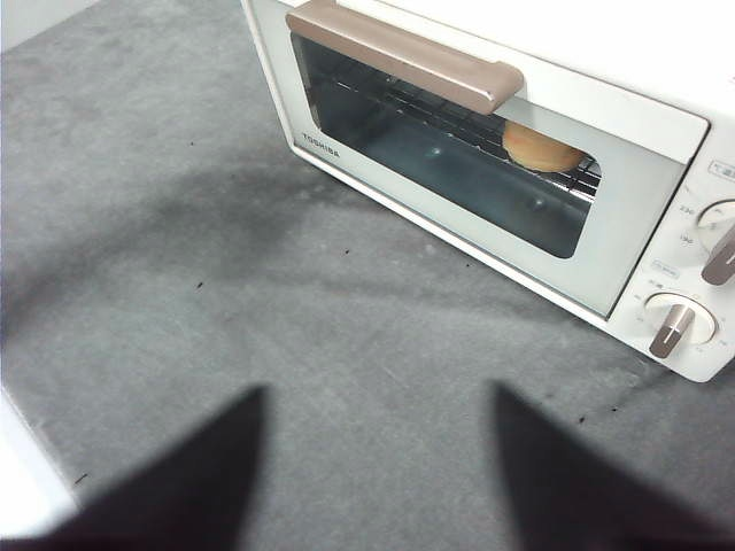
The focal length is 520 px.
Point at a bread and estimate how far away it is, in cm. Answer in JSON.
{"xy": [530, 148], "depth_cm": 31.4}
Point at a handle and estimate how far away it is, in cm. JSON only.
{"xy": [478, 85], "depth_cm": 23.0}
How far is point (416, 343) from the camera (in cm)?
37.5
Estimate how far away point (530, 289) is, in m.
0.363
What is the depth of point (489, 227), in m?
0.350
